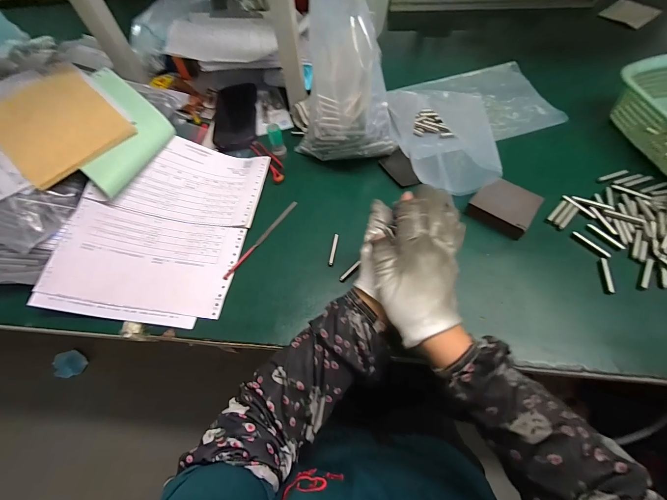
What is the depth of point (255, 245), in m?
0.43
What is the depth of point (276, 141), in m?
0.48
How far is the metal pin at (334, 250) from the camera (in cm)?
40.8
